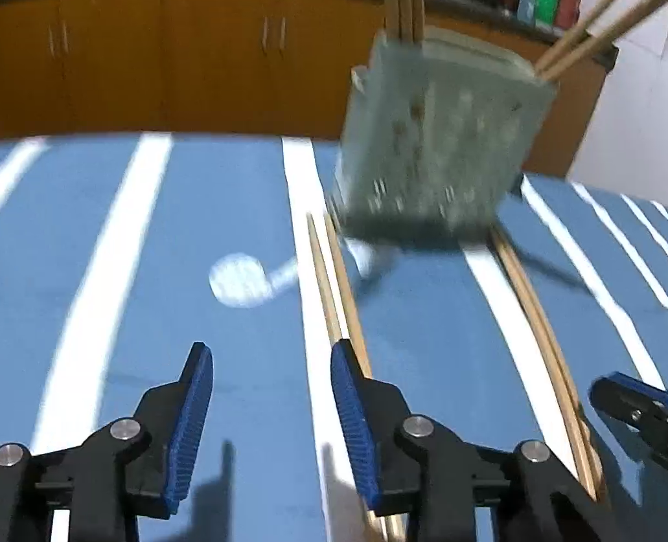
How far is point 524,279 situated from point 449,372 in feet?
0.381

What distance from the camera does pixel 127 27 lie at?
1.002m

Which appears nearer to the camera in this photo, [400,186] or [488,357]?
[488,357]

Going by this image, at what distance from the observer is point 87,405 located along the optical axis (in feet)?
0.512

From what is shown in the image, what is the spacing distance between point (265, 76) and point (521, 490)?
4.634ft

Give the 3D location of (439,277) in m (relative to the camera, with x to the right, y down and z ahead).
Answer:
(0.075, 0.005, 0.276)

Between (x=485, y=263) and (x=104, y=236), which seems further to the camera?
(x=485, y=263)

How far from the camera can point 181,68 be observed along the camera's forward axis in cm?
116.0

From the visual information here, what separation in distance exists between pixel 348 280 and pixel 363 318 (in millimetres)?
31

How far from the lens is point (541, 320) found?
260 mm

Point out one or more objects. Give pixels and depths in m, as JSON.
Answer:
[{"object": "table", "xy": [27, 245], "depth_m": 0.211}]

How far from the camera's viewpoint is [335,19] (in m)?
1.150

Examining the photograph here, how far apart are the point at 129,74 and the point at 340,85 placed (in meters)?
0.752

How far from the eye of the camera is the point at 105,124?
1232mm

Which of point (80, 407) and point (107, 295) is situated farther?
point (107, 295)

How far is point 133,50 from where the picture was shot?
1065mm

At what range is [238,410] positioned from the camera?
17.8 cm

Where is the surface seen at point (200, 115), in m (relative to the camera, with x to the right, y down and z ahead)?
(-0.470, -0.563, 1.308)
